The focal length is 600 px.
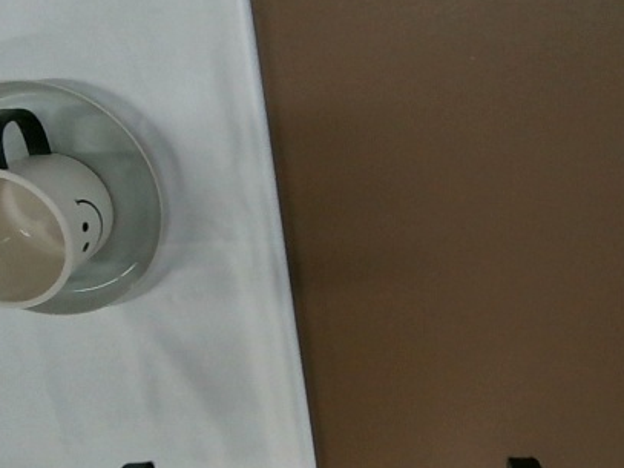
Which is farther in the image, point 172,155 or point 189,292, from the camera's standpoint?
point 189,292

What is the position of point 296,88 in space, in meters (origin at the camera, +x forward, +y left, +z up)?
(0.444, 0.010, 0.107)

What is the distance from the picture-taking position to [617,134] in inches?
16.79

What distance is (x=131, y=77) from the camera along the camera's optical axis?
454 mm

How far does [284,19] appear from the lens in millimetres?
430

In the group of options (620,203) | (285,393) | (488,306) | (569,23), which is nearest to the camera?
(569,23)

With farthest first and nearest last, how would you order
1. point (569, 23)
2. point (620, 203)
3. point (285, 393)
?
1. point (285, 393)
2. point (620, 203)
3. point (569, 23)

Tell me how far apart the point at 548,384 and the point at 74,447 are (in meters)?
0.433

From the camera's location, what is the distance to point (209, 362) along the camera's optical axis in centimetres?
52.0

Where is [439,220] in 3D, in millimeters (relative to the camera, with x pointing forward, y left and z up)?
(461, -101, 11)

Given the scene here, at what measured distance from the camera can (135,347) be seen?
20.59 inches

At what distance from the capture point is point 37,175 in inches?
16.11

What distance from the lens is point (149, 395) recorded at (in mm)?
536

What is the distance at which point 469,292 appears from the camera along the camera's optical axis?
476 mm

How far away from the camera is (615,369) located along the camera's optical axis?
48.1 cm

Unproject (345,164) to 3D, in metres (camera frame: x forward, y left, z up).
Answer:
(0.457, -0.027, 0.052)

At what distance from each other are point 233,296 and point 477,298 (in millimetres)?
201

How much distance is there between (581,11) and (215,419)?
44.5 cm

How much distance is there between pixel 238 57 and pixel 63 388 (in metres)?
0.330

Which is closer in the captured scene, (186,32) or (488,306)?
(186,32)

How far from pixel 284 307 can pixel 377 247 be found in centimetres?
9.3

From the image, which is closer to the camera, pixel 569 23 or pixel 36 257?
pixel 569 23

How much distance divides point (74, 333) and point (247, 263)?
16.7 centimetres
